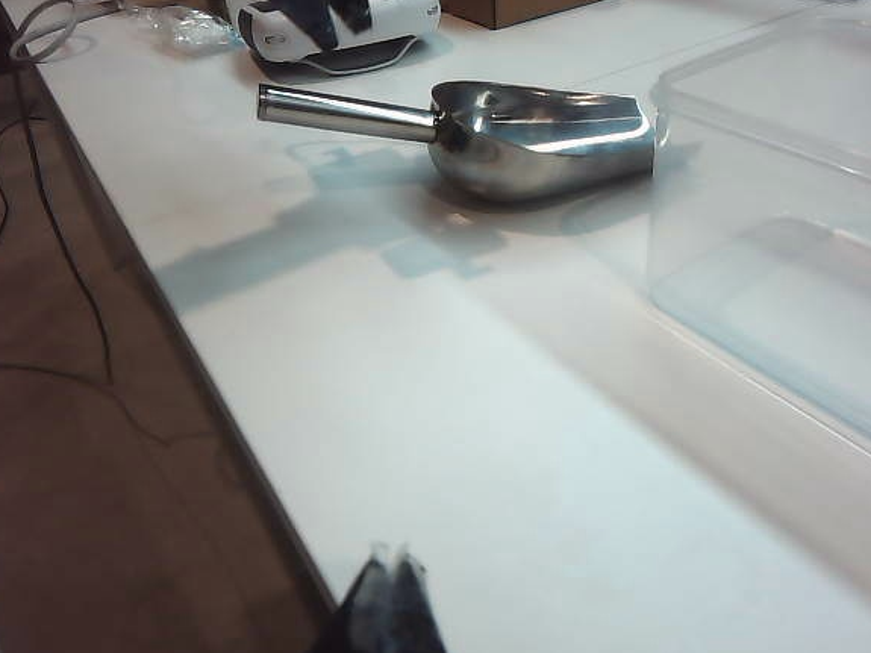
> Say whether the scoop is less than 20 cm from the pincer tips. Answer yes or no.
No
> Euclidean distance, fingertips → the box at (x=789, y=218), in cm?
24 cm
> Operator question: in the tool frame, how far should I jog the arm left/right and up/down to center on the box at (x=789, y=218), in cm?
14 cm to the right, 3 cm down
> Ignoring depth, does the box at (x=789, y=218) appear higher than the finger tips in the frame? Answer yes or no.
Yes
